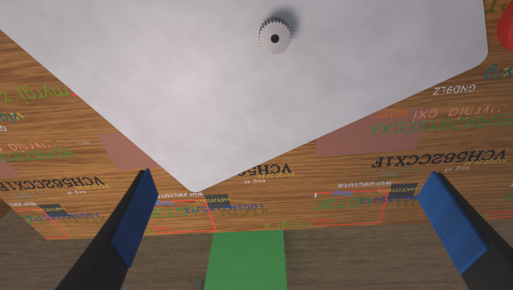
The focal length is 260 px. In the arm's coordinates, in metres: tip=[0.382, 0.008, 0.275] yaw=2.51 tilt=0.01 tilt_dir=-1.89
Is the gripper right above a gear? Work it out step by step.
Gear: pixel (276, 41)
Spot straight below the gripper: (270, 6)
Offset right in the image ≈ 0.007 m
Offset up in the image ≈ -0.036 m
Image right, in the arm's axes = (cos(yaw), sin(yaw)) = (cos(2.51), sin(2.51)) = (-0.807, 0.590)
Image up, in the arm's axes = (-sin(yaw), cos(yaw)) = (-0.590, -0.807)
Move = offset right · image right + offset up · image up = 0.007 · (-0.807, 0.590) + (-0.036) · (-0.590, -0.807) = (0.016, 0.033) m
New position = tip + move = (0.382, 0.008) + (0.016, 0.033) = (0.398, 0.041) m
Length of the move = √(0.016² + 0.033²) = 0.037 m
Lined up (within 0.02 m)? 0.037 ≥ 0.02, so no
